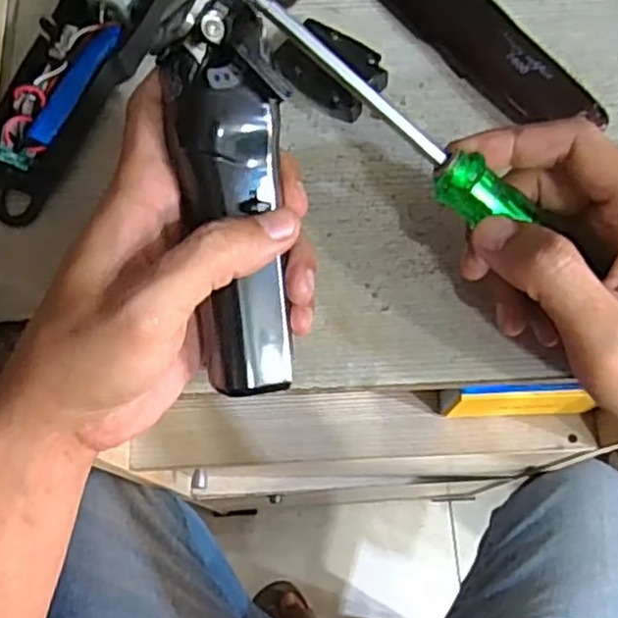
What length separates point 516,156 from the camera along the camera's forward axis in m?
0.28

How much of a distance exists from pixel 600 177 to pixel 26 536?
0.26m

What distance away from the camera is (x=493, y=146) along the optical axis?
0.28 meters

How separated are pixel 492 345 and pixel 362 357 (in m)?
0.06

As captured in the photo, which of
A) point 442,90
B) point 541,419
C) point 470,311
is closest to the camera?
point 470,311

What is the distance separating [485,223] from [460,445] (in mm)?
335

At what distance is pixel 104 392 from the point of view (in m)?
0.26

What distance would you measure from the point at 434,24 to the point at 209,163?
16.4cm

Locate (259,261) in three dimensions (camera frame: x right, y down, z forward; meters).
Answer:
(-0.018, -0.017, 0.267)

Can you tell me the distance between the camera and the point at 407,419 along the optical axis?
59.1cm

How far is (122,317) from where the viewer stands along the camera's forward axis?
25.1 centimetres

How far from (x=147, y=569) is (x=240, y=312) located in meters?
0.41

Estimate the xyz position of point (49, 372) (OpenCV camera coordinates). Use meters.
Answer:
(-0.093, 0.023, 0.262)

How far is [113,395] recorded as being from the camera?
0.26 metres

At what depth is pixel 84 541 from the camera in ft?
2.03

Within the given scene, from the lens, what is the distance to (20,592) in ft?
1.00

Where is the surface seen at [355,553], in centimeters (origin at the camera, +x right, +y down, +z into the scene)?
(7.4, 38.8, 116.3)

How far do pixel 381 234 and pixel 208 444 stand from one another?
0.997ft

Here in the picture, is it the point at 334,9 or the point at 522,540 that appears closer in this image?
the point at 334,9

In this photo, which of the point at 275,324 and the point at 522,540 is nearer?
the point at 275,324

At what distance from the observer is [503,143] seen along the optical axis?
11.05 inches

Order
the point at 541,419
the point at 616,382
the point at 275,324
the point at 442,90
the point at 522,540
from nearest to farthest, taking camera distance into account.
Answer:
1. the point at 616,382
2. the point at 275,324
3. the point at 442,90
4. the point at 541,419
5. the point at 522,540

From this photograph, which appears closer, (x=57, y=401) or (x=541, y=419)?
(x=57, y=401)
